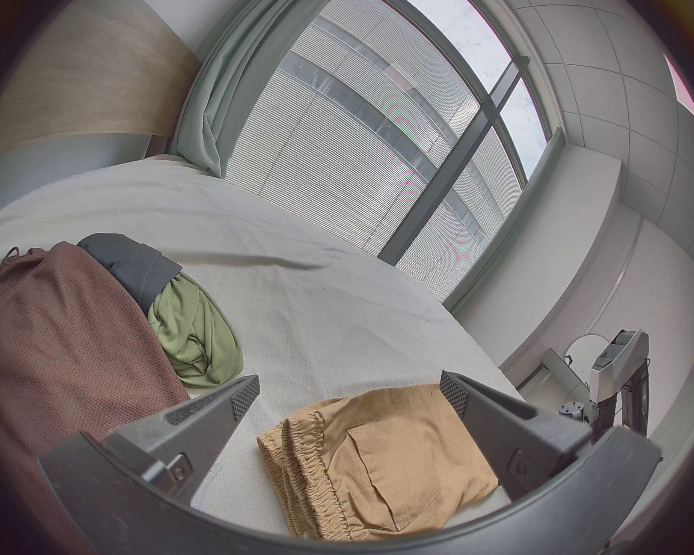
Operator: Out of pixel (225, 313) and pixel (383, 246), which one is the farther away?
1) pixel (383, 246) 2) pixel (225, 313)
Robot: 1)
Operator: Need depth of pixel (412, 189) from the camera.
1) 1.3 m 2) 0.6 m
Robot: 1)
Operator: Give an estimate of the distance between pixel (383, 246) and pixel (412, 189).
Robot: 0.5 m.
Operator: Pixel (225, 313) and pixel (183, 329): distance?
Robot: 0.1 m.
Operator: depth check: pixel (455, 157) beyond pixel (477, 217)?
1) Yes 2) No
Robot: 2)
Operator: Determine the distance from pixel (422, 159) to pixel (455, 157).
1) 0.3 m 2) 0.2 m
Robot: 1)
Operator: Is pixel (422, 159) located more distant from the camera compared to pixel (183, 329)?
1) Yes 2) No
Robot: 1)
